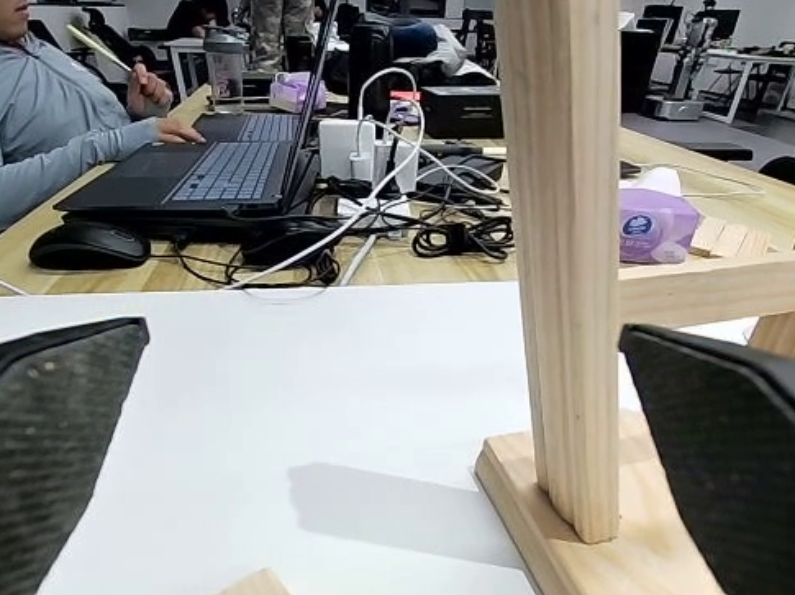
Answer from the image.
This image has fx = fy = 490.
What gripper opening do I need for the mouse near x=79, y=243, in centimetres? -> I'd say 5 cm.
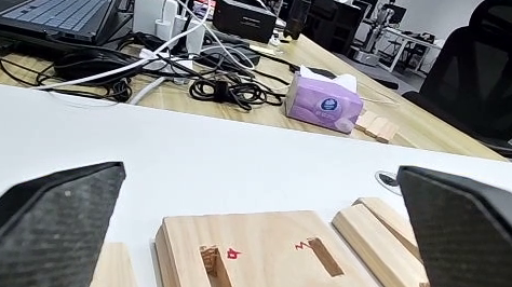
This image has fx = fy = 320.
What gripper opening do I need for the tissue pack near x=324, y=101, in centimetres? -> I'd say 9 cm.
